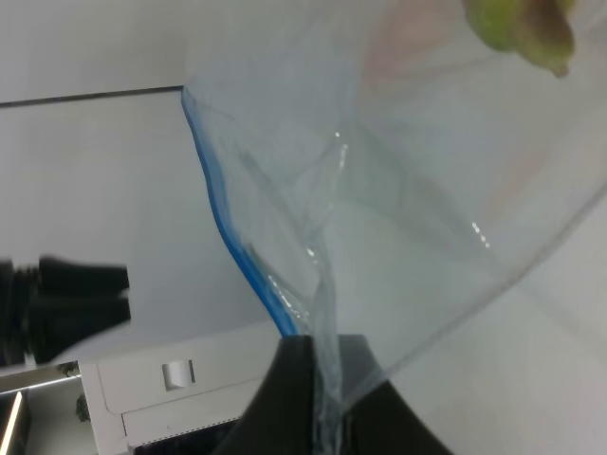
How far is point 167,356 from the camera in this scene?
144.3 cm

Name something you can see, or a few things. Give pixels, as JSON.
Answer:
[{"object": "pear", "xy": [522, 28]}, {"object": "blue strip", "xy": [229, 238]}]

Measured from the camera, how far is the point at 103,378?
55.10 inches

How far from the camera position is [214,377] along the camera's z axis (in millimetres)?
1515

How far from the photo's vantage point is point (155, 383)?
4.777 feet

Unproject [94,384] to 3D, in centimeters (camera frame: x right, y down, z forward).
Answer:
(-50.1, 37.1, 139.5)

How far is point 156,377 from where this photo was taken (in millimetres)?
1452

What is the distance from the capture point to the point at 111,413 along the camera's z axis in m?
1.44

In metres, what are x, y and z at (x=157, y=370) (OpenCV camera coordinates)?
(-0.361, 0.350, 1.445)

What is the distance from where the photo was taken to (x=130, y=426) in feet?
4.82

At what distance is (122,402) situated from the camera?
56.68 inches
